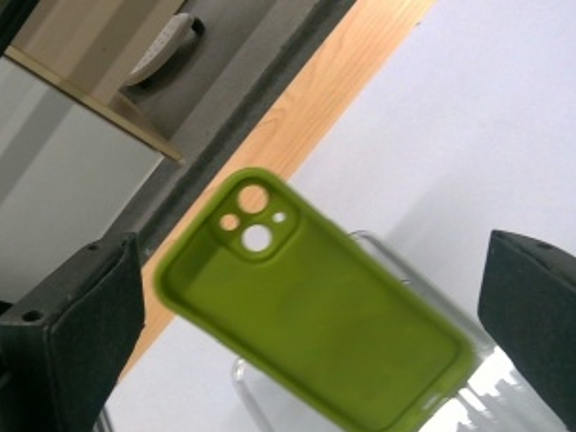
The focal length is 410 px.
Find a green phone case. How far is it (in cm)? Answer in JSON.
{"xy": [310, 322], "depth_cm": 19.9}
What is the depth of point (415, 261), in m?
0.25
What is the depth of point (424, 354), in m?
0.21
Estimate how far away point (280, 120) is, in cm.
38.7
